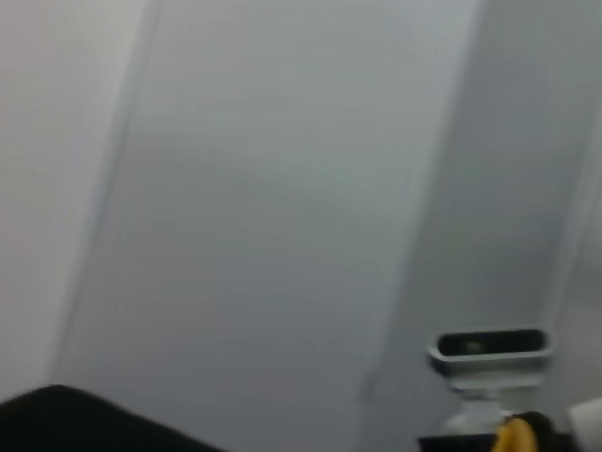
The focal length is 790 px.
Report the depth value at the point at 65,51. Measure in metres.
Approximately 0.836 metres.
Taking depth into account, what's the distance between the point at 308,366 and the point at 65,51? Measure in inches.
Around 18.8 inches.
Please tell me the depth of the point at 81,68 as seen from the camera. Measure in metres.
0.873 metres, roughly.
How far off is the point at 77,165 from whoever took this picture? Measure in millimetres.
Estimated at 917 millimetres.
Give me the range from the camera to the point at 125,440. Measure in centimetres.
Estimated at 90.7 centimetres.
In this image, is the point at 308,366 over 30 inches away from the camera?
Yes.
